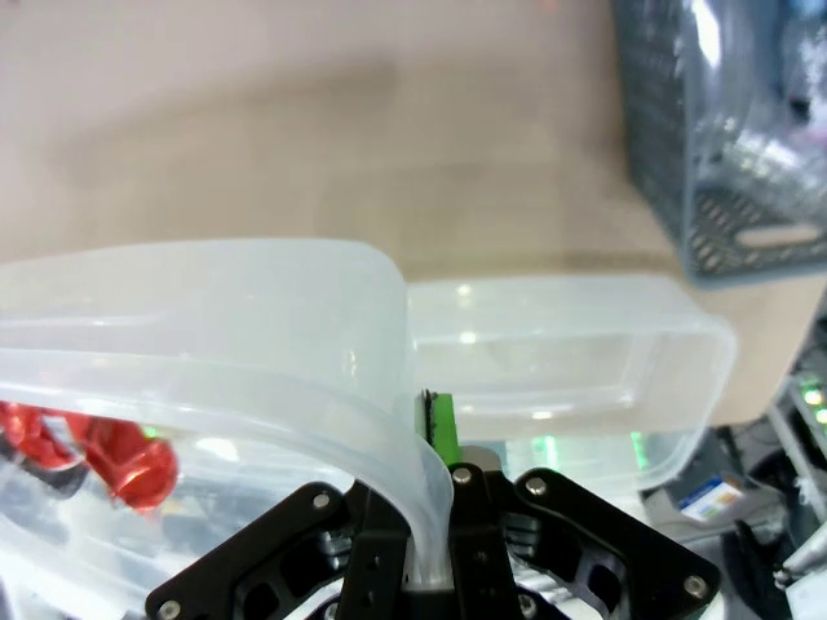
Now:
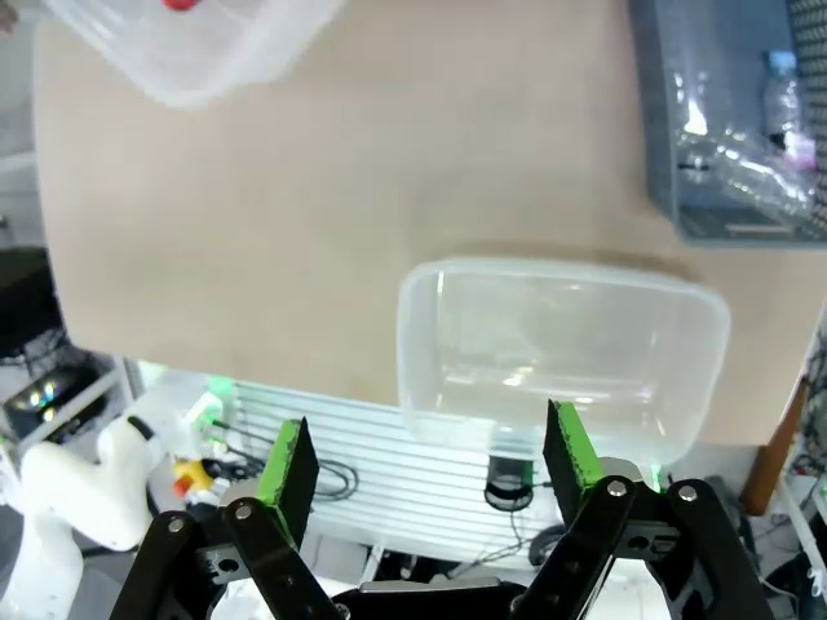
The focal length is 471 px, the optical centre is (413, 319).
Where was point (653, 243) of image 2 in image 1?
[635, 239]
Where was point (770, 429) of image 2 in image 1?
[761, 402]
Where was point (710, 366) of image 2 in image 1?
[708, 394]
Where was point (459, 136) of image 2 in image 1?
[362, 132]
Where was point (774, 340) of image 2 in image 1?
[772, 323]
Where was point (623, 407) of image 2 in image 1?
[602, 411]
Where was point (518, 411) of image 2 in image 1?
[483, 430]
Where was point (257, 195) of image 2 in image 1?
[125, 242]
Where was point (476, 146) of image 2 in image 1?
[387, 143]
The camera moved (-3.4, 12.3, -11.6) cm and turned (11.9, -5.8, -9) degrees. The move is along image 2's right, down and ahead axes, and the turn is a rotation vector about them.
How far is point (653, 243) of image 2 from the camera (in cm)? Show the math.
Same point in image 1: (635, 239)
Lens distortion: too large to triangulate
Estimated depth ≈ 46.4 cm
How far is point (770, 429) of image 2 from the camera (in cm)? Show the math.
Same point in image 1: (761, 402)
Lens distortion: too large to triangulate
Estimated depth ≈ 51.4 cm
